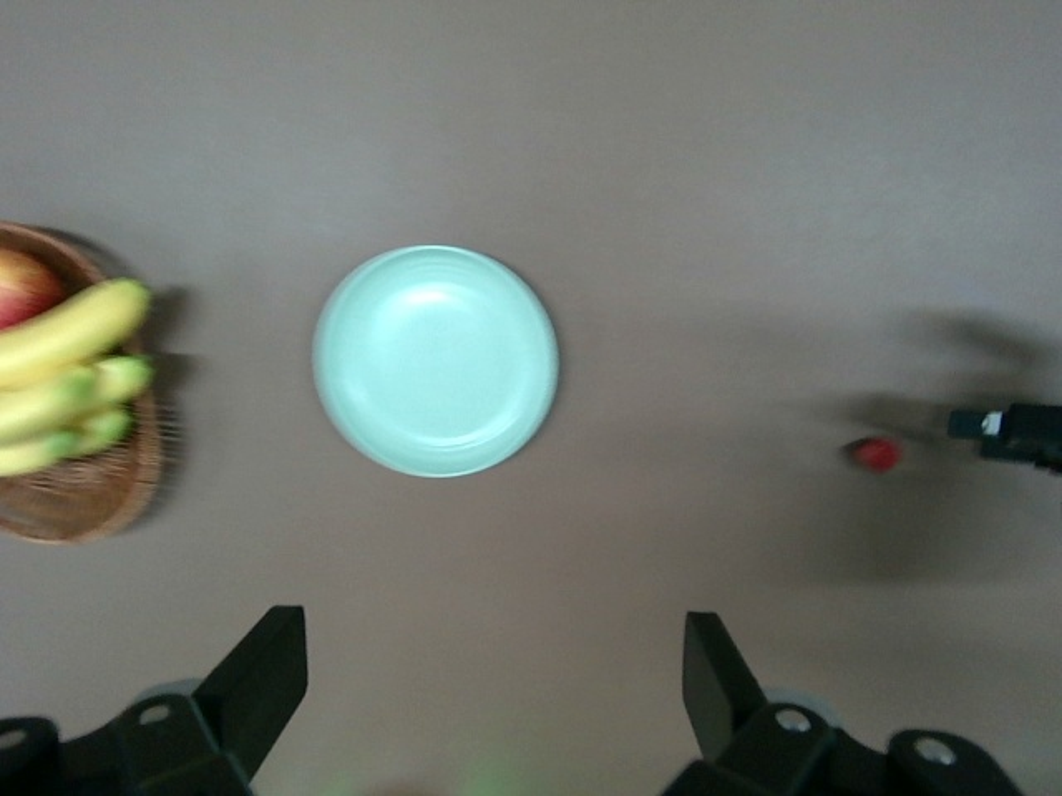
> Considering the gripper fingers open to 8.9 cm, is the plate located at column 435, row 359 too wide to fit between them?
yes
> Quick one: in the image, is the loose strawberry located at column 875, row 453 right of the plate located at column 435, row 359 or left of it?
right
